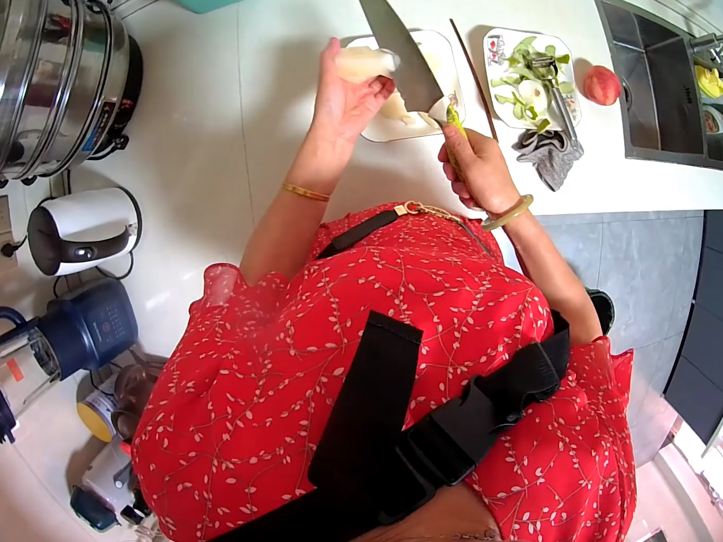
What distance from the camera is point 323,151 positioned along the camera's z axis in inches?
13.05

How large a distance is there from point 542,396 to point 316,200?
0.289 m

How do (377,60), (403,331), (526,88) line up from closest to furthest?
(403,331)
(377,60)
(526,88)

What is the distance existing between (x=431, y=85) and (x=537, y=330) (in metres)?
0.258

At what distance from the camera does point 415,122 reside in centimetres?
49.8

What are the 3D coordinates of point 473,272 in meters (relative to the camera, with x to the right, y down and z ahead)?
(0.080, 0.002, 0.222)

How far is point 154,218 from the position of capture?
0.592 metres

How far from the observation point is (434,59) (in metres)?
0.449

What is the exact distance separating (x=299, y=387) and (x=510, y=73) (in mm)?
593

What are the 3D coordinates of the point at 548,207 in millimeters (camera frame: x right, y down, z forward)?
(883, -281, 1326)

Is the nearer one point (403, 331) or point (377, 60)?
point (403, 331)

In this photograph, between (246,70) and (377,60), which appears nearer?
(377,60)

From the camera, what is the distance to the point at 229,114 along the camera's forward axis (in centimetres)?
52.1

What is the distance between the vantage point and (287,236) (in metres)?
0.338

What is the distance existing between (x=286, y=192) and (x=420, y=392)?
25.6cm

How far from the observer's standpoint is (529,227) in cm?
29.4

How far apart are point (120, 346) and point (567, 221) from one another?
68.46 inches

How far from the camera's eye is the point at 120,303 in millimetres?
612

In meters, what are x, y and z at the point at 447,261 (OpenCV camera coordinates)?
(0.063, -0.006, 0.231)

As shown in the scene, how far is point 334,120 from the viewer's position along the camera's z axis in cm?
32.0

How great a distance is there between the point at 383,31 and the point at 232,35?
38.4cm

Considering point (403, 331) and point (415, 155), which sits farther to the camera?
point (415, 155)

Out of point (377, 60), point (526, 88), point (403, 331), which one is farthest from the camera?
point (526, 88)
